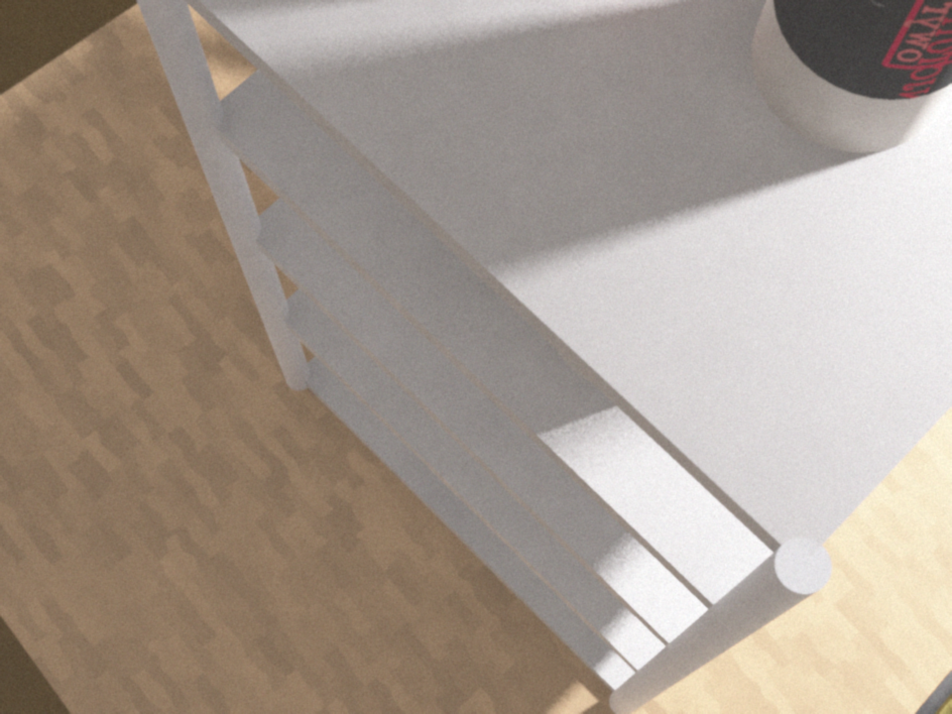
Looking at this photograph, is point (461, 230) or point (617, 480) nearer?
point (461, 230)

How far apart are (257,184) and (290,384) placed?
6.78 inches

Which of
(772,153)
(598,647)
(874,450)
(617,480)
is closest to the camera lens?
(874,450)

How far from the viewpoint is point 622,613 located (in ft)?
2.859

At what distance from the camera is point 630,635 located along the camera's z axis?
34.15 inches

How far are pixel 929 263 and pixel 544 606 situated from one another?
0.553 metres

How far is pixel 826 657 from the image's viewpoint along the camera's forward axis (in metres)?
1.011

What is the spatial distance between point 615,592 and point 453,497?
301 millimetres

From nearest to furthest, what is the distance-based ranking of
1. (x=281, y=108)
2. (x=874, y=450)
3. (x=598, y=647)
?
1. (x=874, y=450)
2. (x=281, y=108)
3. (x=598, y=647)

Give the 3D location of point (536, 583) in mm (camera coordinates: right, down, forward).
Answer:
(43, 161, 1012)

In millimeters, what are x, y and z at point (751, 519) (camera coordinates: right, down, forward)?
(93, 55, 480)

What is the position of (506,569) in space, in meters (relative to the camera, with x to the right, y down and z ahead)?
(0.022, 0.152, 1.015)

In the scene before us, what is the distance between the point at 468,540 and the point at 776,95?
565mm

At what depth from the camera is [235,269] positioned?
110.0 cm

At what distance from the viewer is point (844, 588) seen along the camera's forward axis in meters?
1.027

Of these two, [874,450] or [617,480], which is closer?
[874,450]

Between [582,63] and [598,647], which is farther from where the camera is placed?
[598,647]

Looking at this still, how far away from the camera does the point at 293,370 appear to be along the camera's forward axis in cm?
102.2

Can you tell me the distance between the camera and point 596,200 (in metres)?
0.514

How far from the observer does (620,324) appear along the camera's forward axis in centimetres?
49.9

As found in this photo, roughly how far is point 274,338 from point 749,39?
19.53 inches

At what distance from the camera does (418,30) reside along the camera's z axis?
21.08 inches

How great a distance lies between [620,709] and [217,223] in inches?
18.87
